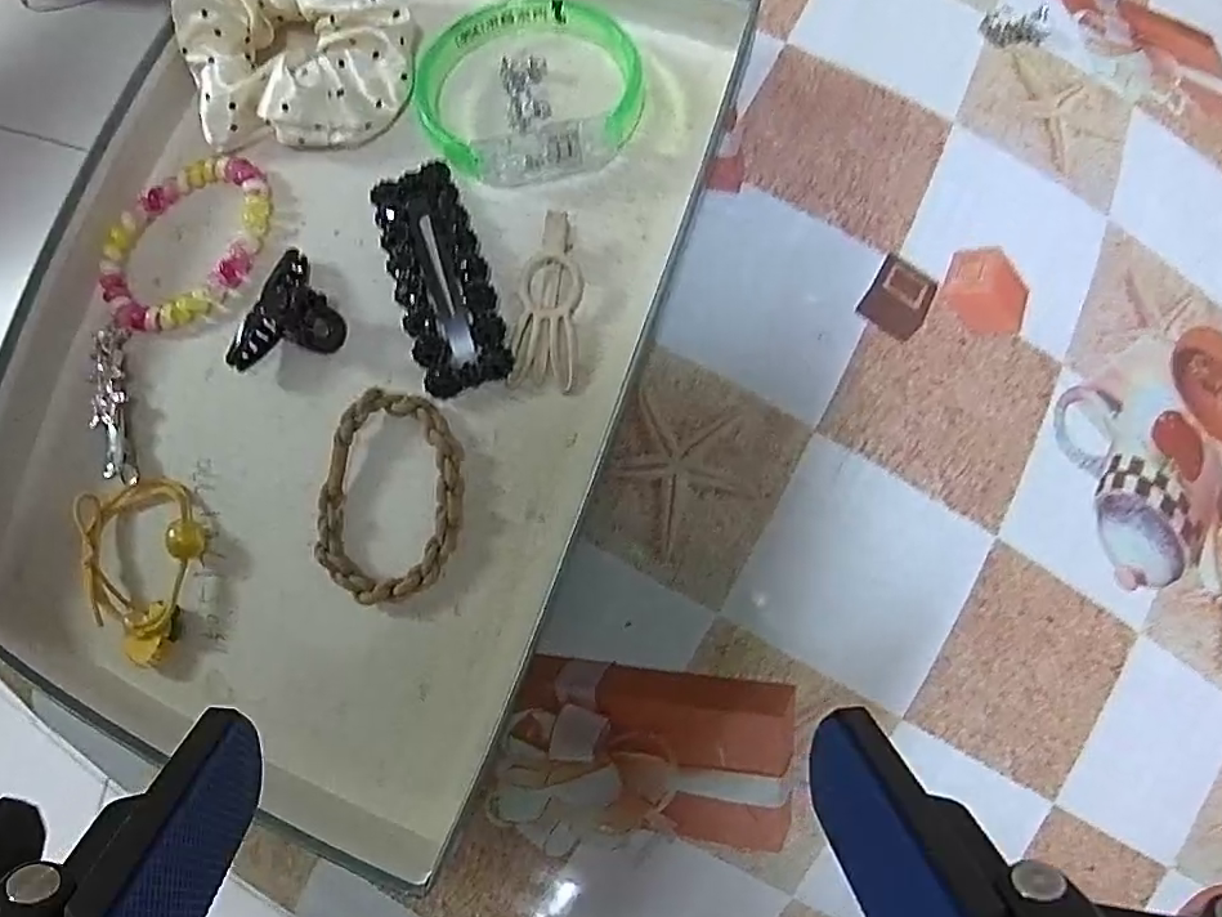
1. Is the black rhinestone clip small enough across to fit a 2 cm opening? Write 1 for yes and 0 for no.
0
2. Based on this photo, what's the distance between the table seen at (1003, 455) and the black rhinestone clip seen at (438, 281) in centimeters?
18.4
